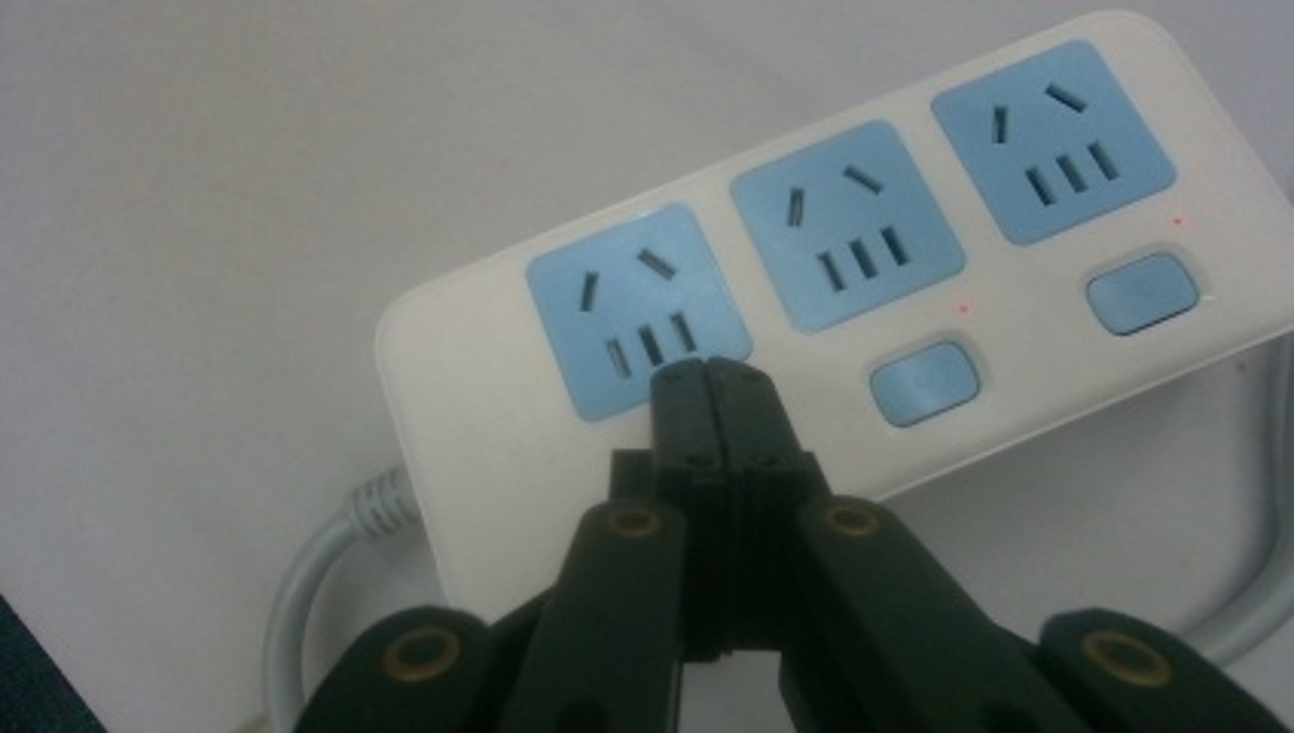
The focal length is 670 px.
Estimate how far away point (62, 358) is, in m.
0.16
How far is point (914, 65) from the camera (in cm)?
16.1
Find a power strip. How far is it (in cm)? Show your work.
Position in the image: (996, 251)
Endpoints: (415, 486), (1247, 150)
Span in the image = √((1247 − 415)² + (486 − 150)²) = 897 px
True span ≈ 16.3 cm
Distance = focal length × true span ÷ span in the image = 670 × 16.3 ÷ 897 = 12.2 cm
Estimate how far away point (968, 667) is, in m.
0.05
